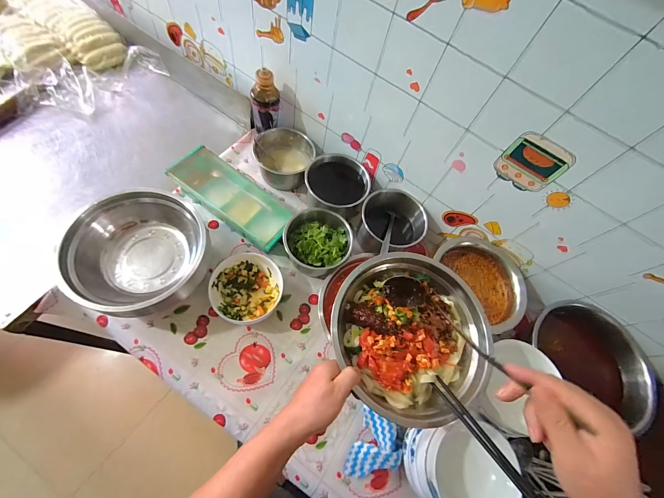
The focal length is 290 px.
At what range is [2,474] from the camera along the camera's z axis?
1.017 meters

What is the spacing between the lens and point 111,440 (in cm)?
108.9

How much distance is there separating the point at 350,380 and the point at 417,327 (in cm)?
13.4

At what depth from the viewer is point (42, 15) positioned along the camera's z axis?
2.880ft

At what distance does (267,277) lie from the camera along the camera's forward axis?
0.664 metres

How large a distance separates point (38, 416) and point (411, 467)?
4.384 ft

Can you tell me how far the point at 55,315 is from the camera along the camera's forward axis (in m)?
0.615

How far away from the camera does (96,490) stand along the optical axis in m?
1.025

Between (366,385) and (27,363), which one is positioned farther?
(27,363)

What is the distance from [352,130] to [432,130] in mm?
193

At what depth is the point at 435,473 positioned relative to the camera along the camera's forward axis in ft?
1.422

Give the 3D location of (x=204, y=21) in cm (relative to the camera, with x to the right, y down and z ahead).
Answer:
(-31.1, -55.6, 71.0)

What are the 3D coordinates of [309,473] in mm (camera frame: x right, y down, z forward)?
(-40, 405, 522)

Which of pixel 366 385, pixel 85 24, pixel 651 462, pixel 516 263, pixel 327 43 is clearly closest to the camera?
pixel 366 385

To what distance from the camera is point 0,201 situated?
0.640 m

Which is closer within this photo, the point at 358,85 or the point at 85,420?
the point at 358,85

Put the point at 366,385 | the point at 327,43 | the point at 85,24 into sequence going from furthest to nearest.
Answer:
1. the point at 85,24
2. the point at 327,43
3. the point at 366,385

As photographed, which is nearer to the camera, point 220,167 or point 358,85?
point 358,85

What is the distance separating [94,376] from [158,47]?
1175mm

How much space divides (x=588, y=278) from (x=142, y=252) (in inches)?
36.34

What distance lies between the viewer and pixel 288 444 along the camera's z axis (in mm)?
324

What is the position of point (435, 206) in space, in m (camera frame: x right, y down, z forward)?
(0.253, -0.104, 0.707)

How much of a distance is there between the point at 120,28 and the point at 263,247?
869 millimetres
